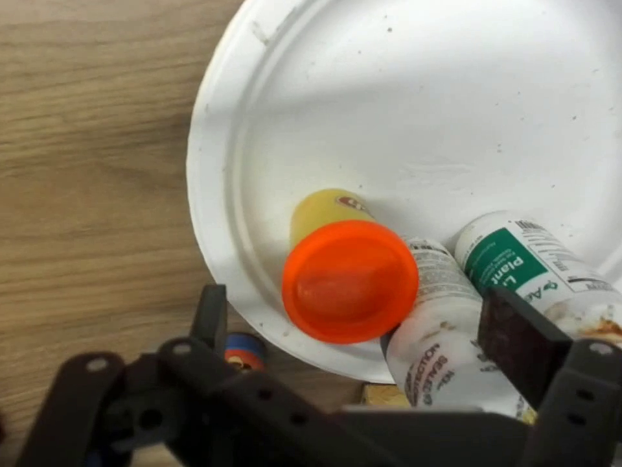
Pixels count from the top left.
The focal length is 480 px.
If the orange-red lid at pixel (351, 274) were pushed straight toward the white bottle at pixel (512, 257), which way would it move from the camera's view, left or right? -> right
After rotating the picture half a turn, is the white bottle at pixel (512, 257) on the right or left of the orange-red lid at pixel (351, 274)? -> left
